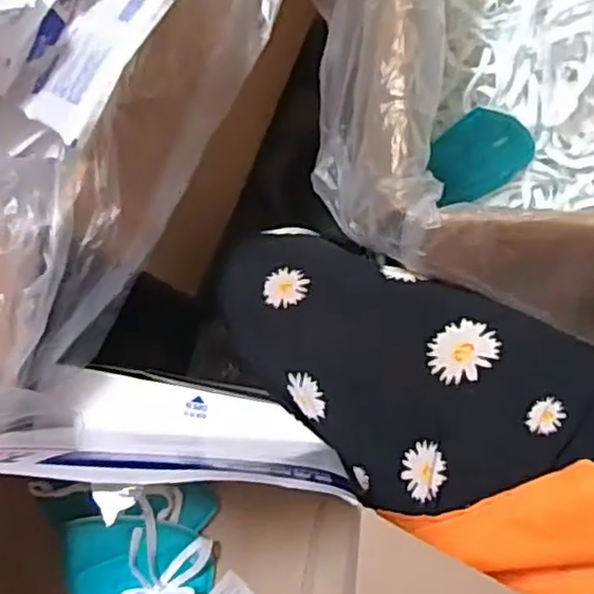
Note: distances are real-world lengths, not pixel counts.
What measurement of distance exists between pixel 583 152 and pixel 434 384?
0.246m

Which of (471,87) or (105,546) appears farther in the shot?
(471,87)

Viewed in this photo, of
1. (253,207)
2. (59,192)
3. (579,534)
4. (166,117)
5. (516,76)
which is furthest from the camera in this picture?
(253,207)

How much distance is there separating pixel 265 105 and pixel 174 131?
138 mm

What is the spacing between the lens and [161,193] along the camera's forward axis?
0.547 m

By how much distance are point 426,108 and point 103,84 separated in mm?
213

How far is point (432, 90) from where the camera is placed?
49.8cm

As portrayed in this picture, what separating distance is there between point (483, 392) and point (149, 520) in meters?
0.272

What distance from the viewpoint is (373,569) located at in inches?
15.51

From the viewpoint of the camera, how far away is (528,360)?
468 millimetres

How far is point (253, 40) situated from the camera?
56.2cm

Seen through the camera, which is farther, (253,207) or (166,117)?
(253,207)

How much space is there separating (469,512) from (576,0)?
37.6cm

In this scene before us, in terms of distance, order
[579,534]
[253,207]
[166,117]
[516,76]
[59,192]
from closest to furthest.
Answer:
[579,534]
[59,192]
[166,117]
[516,76]
[253,207]

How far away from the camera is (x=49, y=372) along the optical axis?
0.559 metres

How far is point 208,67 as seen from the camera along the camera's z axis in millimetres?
545

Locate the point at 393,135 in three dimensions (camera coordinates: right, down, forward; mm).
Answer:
(62, -103, 485)

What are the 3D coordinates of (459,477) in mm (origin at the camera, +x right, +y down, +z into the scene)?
(106, 120, 460)

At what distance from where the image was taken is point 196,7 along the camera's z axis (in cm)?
51.4

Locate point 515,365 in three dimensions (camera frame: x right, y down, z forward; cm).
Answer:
(14.1, 4.6, 46.5)

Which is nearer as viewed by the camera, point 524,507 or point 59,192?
point 524,507

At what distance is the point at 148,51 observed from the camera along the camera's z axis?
0.491 meters

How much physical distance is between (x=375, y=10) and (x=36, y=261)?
28.6cm
